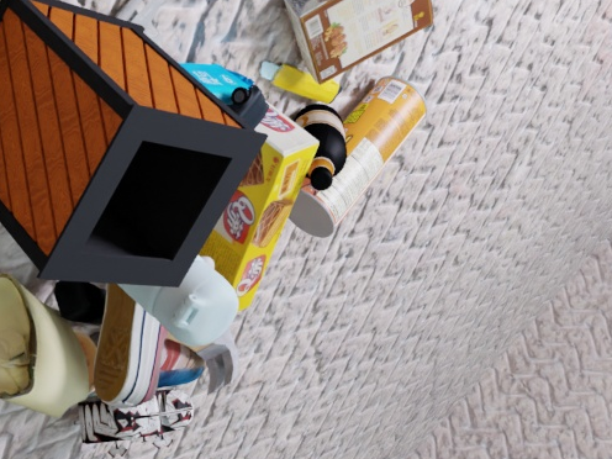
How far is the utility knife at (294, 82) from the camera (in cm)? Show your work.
Opposite edges: (259, 68), (336, 94)
True size parallel to the image plane ~ 9.0 cm
Apparent size = sqrt((336 - 259)**2 + (94 - 68)**2) = 81 px
Focal length ~ 1130 px
Depth = focal length * true size / apparent size = 1130 * 9.0 / 81 = 125.6 cm
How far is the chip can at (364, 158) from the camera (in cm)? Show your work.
Opposite edges: (410, 84), (300, 230)
True size parallel to the image plane ~ 21.8 cm
Apparent size = sqrt((410 - 300)**2 + (230 - 84)**2) = 183 px
Depth = focal length * true size / apparent size = 1130 * 21.8 / 183 = 134.6 cm
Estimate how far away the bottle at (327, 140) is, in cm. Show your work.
Opposite edges: (310, 103), (330, 186)
True size parallel to the image plane ~ 9.1 cm
Apparent size = sqrt((330 - 310)**2 + (186 - 103)**2) = 85 px
Depth = focal length * true size / apparent size = 1130 * 9.1 / 85 = 121.0 cm
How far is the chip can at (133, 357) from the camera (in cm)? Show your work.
Opposite edges: (90, 388), (199, 352)
True size parallel to the image plane ~ 12.8 cm
Apparent size = sqrt((199 - 90)**2 + (388 - 352)**2) = 115 px
Depth = focal length * true size / apparent size = 1130 * 12.8 / 115 = 125.8 cm
